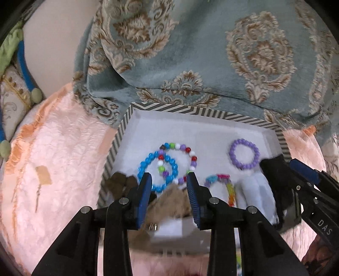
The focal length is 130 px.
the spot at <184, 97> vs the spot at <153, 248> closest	The spot at <153, 248>
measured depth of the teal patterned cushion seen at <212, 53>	0.22 meters
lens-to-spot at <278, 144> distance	0.22 meters
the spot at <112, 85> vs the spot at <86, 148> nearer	The spot at <86, 148>
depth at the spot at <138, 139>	0.22 meters
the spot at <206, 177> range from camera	0.19 meters
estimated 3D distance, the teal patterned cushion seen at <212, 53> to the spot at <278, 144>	0.25 meters
